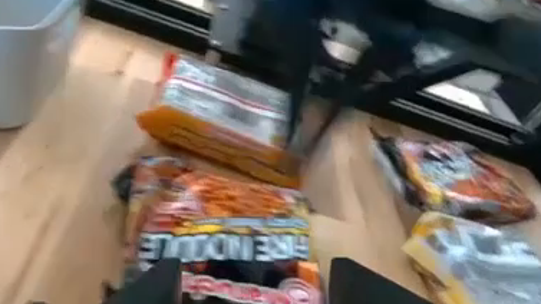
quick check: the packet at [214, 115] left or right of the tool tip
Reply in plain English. left
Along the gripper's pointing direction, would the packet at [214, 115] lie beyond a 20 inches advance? no
